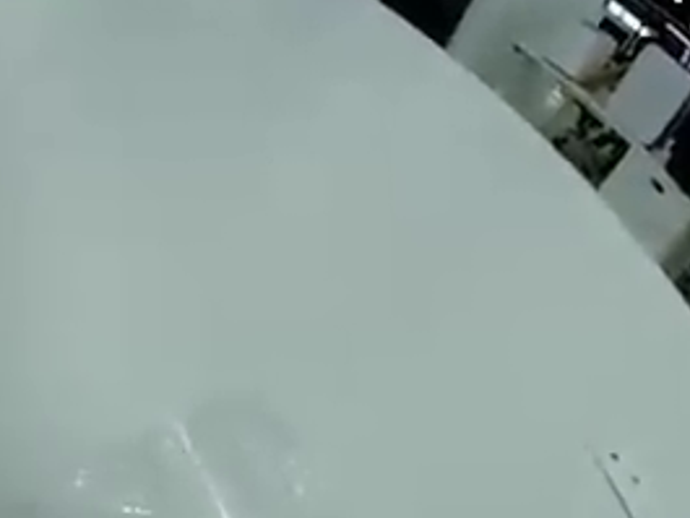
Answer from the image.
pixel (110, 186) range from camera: 37 centimetres
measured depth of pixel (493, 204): 69 centimetres
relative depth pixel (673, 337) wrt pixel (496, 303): 22 centimetres
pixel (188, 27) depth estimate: 67 centimetres
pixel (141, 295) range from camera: 31 centimetres
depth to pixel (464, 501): 33 centimetres
